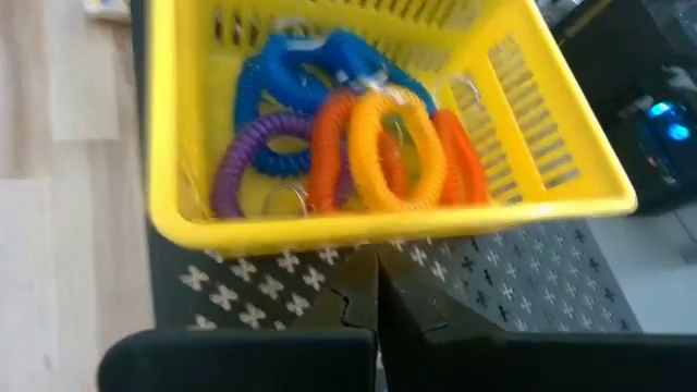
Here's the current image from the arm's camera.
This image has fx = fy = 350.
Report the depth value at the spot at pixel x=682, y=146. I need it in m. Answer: 1.499 m
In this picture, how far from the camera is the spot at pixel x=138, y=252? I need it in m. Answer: 0.235 m
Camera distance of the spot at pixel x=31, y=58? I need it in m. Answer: 0.261 m
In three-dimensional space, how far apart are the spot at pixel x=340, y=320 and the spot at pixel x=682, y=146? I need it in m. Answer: 2.051 m
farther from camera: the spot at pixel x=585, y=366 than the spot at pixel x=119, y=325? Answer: No
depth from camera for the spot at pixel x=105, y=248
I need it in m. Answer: 0.229 m
